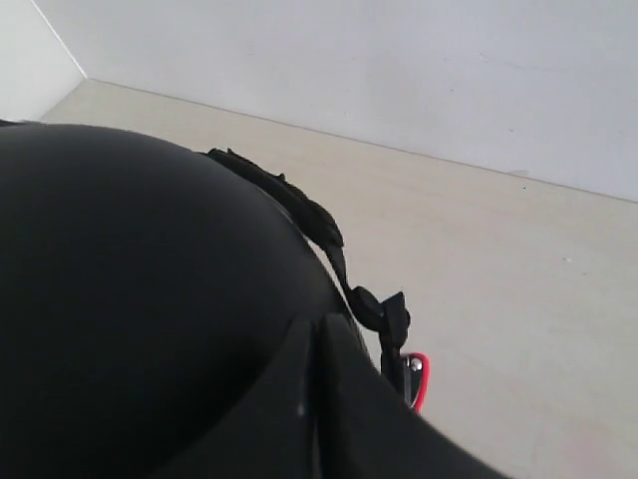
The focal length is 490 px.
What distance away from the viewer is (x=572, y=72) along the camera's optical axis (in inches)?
17.12

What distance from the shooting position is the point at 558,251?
505 millimetres

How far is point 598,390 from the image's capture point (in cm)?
41.8

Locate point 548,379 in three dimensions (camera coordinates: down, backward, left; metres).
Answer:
(0.140, -0.432, -0.201)

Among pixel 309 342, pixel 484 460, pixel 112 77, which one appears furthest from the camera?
pixel 112 77

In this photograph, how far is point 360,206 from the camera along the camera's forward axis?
606 millimetres

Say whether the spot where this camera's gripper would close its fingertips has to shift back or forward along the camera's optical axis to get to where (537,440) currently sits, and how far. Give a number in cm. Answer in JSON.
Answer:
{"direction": "forward", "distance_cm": 28.6}

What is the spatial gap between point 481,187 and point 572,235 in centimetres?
11.1

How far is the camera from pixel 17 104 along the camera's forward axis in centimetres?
87.8

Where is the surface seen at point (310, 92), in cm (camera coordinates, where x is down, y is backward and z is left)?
(-16.7, -64.6, 1.0)

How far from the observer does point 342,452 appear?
0.217ft

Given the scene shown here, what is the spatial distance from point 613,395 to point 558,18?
313 millimetres

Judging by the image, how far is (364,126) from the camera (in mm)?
644

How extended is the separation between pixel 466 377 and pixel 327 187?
0.292m

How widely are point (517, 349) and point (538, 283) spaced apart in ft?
0.245

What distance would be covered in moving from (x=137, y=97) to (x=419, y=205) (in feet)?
1.896

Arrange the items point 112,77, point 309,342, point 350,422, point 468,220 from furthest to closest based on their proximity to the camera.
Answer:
point 112,77 > point 468,220 > point 309,342 > point 350,422

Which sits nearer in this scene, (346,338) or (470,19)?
(346,338)

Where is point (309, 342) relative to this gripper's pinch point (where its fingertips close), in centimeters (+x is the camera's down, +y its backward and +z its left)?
(-0.7, 2.0, 0.1)

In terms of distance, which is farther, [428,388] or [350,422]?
[428,388]

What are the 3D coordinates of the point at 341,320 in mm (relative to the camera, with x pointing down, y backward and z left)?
(23, -112, -5)

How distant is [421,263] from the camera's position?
1.755 feet

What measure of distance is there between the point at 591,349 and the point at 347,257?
25.2 cm

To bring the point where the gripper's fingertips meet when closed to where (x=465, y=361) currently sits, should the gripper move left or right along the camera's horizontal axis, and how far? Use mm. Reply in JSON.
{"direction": "right", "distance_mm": 137}

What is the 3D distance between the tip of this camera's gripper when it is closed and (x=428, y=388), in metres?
0.369

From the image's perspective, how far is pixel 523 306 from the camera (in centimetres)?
47.9

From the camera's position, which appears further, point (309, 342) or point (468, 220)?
point (468, 220)
